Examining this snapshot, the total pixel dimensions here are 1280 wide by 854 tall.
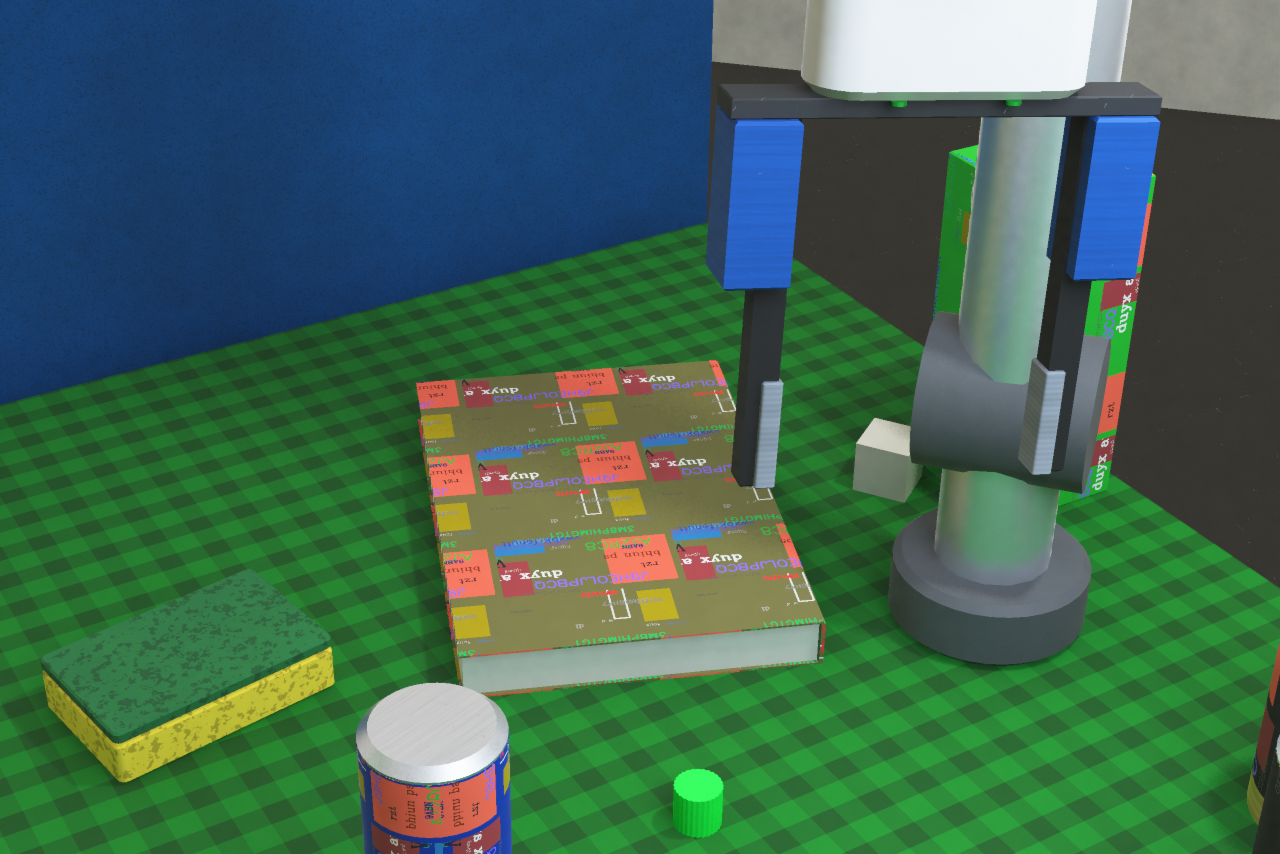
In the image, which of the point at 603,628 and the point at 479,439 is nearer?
the point at 603,628

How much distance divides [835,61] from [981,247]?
1.111 feet

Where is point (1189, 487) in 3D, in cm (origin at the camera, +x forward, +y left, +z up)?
(227.7, -61.0, -6.7)

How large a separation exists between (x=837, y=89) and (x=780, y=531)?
1.543 feet

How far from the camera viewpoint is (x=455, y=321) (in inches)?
48.94

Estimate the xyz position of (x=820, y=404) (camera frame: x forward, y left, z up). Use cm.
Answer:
(116.4, -10.2, 1.3)

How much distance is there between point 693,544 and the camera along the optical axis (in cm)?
100.1

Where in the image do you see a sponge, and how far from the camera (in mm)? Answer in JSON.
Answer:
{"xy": [187, 673], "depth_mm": 903}

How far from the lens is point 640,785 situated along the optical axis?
2.909ft

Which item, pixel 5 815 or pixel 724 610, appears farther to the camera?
pixel 724 610

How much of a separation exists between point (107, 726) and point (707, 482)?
330 mm

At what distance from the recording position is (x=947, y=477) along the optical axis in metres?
0.950

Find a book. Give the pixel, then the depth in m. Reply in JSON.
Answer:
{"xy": [606, 532], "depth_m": 1.008}

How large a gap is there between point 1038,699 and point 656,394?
290mm

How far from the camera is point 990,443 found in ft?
2.984

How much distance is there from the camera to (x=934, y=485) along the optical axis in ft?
3.587

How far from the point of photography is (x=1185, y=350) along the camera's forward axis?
100.17 inches

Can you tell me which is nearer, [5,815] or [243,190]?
[5,815]

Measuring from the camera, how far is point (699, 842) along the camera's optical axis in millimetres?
857
